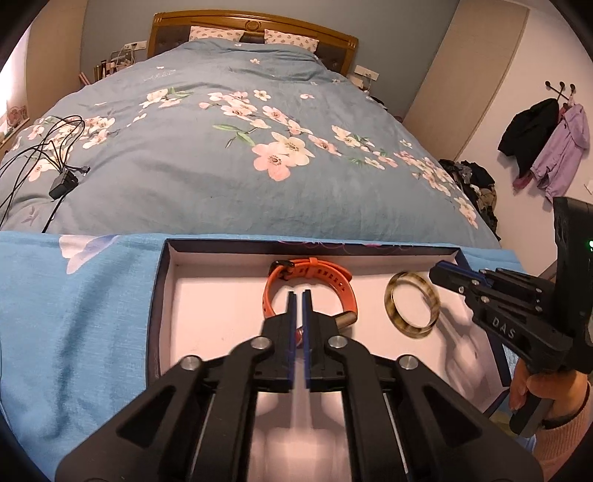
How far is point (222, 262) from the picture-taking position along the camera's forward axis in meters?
0.155

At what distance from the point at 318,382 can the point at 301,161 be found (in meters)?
0.380

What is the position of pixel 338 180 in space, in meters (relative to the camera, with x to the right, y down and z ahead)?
(0.071, -0.107, 0.404)

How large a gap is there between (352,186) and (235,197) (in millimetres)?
213

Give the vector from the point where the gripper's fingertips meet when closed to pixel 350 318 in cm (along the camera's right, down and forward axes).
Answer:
(3.3, 1.6, 0.9)

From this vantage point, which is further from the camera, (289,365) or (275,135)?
(275,135)

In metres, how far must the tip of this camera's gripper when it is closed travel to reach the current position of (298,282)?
0.044

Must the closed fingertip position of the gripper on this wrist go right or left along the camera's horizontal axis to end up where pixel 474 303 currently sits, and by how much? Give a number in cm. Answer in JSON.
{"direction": "right", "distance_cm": 12.5}

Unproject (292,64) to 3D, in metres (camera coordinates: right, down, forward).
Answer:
(-0.046, -1.148, 1.184)

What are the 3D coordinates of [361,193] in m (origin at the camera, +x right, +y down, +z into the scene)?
(0.113, -0.082, 0.400)

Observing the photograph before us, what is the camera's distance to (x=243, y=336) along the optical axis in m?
0.137

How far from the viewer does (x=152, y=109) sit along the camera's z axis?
0.389 meters

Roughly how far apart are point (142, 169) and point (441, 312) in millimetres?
427

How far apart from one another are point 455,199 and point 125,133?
0.915m

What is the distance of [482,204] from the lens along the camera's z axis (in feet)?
3.818

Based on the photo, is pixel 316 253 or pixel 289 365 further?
pixel 316 253

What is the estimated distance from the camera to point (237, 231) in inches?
11.97

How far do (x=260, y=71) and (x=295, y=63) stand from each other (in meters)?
0.493

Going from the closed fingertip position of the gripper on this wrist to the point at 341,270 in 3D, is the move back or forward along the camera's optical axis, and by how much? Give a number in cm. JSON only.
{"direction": "forward", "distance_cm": 4.0}

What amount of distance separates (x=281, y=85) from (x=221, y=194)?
83.4cm

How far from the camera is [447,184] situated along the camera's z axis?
2.220ft

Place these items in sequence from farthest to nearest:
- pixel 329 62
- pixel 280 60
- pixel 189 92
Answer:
pixel 329 62, pixel 280 60, pixel 189 92

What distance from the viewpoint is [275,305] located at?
0.518 ft

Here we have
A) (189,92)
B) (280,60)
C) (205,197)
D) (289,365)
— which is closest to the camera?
(289,365)

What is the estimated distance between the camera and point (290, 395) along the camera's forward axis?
0.120 metres

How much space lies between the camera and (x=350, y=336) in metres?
0.157

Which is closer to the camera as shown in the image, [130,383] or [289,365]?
[289,365]
